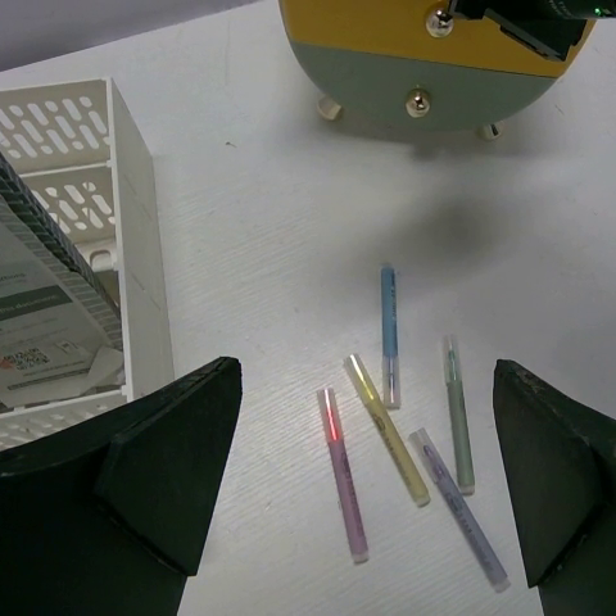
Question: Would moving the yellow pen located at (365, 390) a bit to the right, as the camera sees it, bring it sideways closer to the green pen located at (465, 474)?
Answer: Yes

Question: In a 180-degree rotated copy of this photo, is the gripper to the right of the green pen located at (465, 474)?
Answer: Yes

